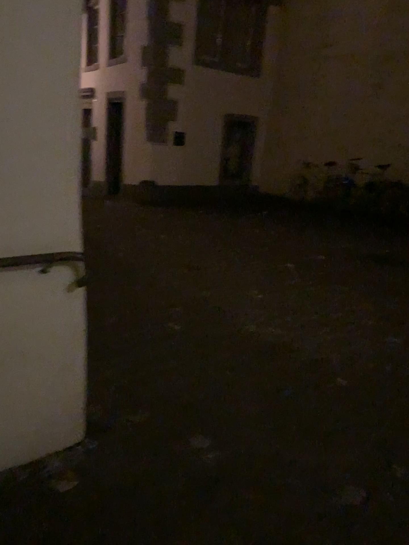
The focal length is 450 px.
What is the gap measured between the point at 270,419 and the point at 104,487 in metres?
0.86

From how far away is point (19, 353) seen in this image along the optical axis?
173cm

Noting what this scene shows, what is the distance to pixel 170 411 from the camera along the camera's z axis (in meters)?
2.21

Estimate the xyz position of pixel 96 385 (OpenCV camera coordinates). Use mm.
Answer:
(-562, 619, 2354)

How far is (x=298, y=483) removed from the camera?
1.81 m

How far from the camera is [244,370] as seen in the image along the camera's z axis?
2674mm

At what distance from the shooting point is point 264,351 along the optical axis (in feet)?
9.68

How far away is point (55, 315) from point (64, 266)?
0.20 meters

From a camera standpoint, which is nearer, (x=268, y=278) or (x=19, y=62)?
(x=19, y=62)

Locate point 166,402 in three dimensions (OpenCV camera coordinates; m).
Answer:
(-0.19, 0.68, 2.28)

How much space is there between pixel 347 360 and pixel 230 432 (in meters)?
1.17

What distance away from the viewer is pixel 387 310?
385cm

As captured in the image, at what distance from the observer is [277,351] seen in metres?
2.97

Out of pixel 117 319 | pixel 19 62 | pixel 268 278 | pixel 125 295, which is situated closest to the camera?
pixel 19 62

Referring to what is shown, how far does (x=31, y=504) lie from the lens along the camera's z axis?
5.44 feet

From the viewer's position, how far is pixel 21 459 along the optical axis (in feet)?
6.07

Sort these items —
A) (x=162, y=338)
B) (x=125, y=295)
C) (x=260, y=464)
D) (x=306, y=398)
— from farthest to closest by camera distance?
1. (x=125, y=295)
2. (x=162, y=338)
3. (x=306, y=398)
4. (x=260, y=464)

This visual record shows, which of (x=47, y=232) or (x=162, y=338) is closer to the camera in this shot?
(x=47, y=232)

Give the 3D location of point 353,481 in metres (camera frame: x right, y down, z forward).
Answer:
(0.61, 0.87, 1.84)

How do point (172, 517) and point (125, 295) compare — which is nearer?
point (172, 517)

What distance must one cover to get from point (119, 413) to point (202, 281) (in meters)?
2.22

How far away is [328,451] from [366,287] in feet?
8.88

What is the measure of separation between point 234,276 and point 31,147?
10.3 ft
